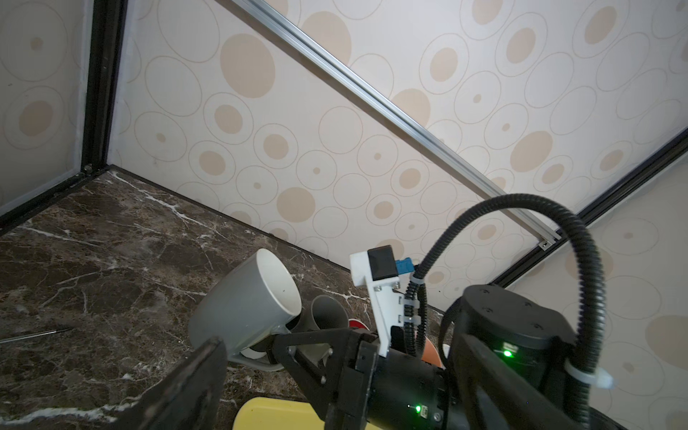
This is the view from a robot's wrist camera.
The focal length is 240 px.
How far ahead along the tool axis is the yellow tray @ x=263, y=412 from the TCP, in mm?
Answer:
about 142 mm
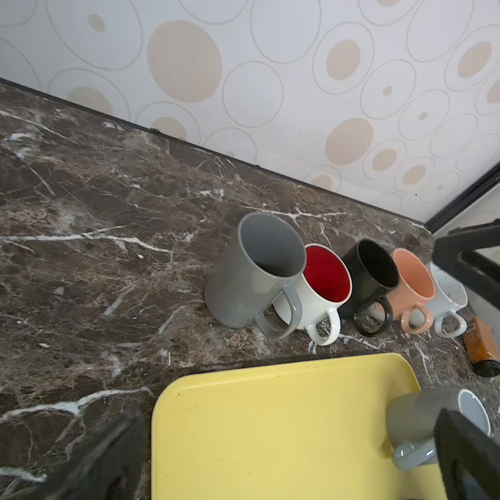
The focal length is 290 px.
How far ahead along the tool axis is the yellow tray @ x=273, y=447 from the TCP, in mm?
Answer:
about 130 mm
